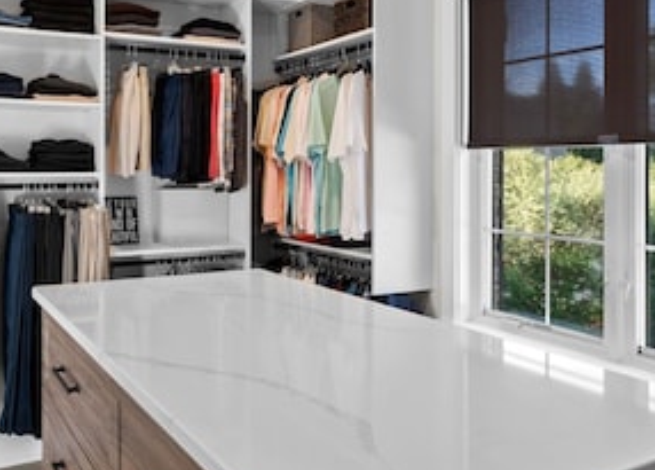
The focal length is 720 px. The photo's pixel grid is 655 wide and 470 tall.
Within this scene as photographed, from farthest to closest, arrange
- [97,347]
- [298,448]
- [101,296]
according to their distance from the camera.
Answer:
[101,296], [97,347], [298,448]

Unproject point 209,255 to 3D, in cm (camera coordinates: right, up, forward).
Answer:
(-60, -10, 361)

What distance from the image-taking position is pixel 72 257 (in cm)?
302

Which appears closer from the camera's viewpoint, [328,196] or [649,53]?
[649,53]

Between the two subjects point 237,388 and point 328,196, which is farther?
point 328,196

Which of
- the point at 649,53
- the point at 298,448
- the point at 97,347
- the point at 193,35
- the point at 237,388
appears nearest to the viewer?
the point at 298,448

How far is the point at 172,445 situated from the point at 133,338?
1.19 feet

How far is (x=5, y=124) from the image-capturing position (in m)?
3.18

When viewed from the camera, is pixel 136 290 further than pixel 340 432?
Yes

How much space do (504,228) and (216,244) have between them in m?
1.50

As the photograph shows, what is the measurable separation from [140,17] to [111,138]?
59 centimetres

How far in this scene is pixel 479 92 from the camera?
2.95 meters

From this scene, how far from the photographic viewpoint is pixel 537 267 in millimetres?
2861

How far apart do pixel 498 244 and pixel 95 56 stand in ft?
6.38

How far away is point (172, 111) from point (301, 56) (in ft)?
2.46

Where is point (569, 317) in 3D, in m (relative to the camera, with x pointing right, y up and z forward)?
(0.89, -0.30, 2.73)

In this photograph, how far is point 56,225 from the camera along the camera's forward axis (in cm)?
297

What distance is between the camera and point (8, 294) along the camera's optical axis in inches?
116

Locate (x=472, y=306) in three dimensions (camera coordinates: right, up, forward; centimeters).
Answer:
(60, -29, 306)

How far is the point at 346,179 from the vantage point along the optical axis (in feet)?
10.3

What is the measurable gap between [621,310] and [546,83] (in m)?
0.84

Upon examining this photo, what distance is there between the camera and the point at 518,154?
2929 mm

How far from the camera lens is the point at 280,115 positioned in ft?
11.4
